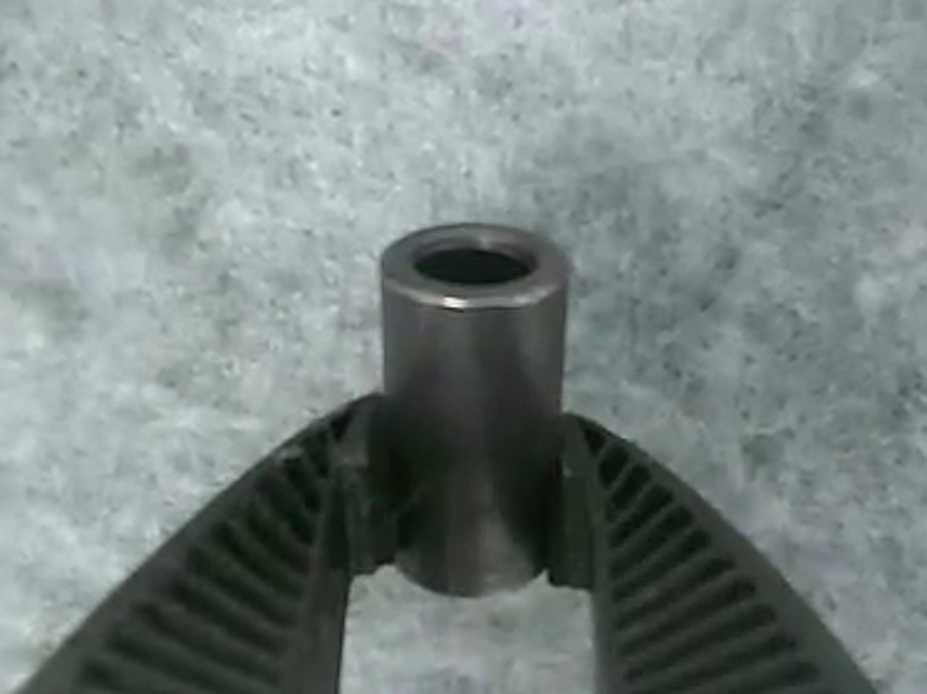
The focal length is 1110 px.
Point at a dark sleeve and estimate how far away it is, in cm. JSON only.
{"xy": [469, 373], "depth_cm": 11.2}
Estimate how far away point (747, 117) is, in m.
0.149
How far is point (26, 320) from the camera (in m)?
0.139
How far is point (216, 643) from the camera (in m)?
0.091
